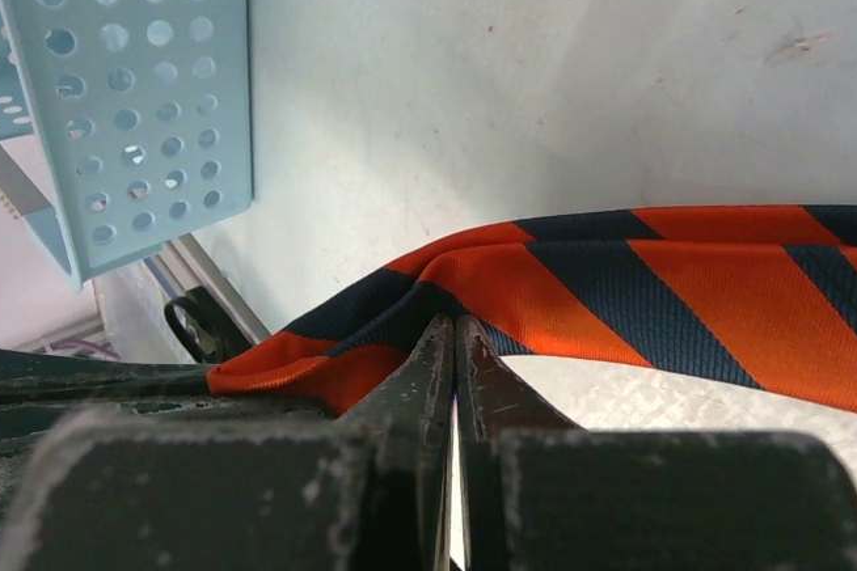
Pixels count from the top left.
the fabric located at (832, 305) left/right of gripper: Right.
